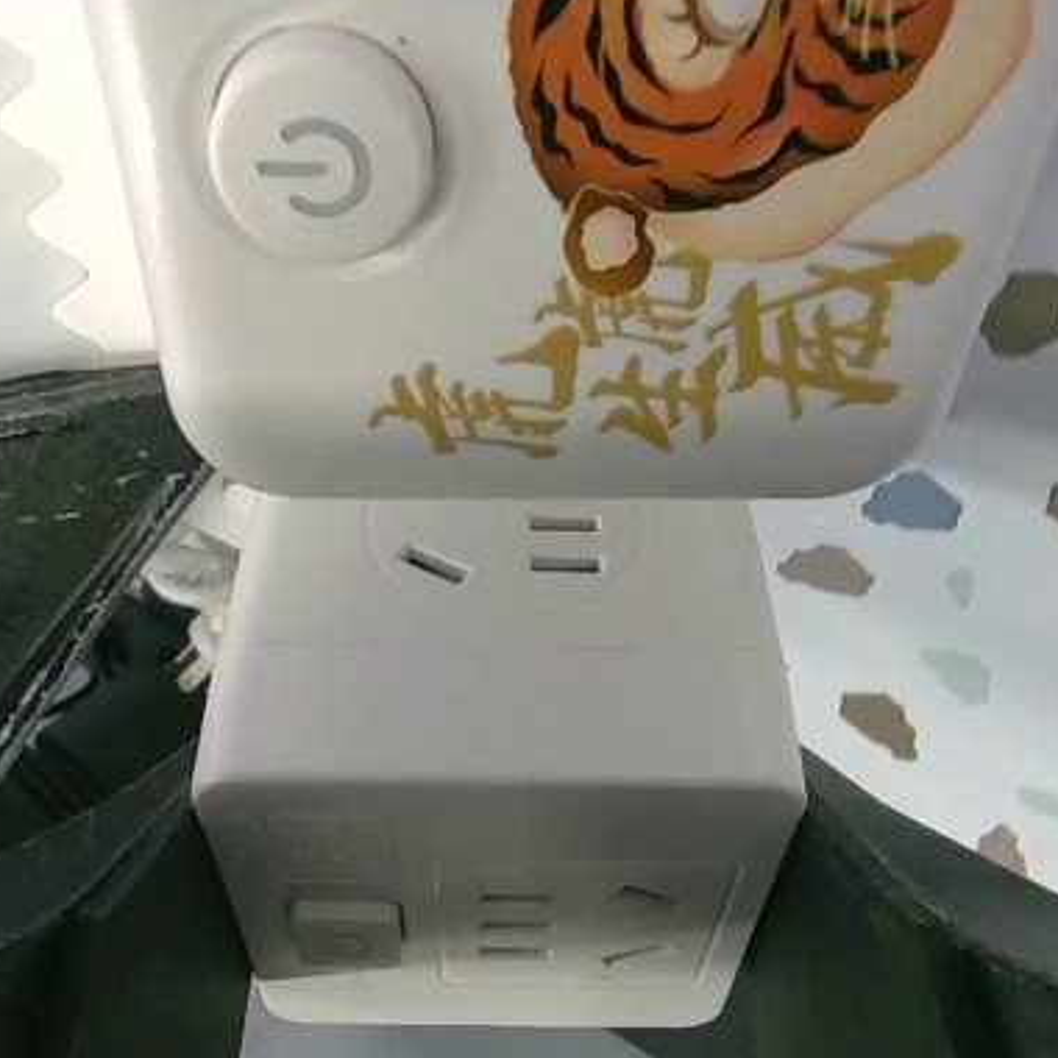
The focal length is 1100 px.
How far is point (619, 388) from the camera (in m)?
0.077
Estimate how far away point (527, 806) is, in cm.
10.3
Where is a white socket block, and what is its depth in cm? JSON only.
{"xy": [499, 786], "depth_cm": 10.1}
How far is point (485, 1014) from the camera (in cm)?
13.1
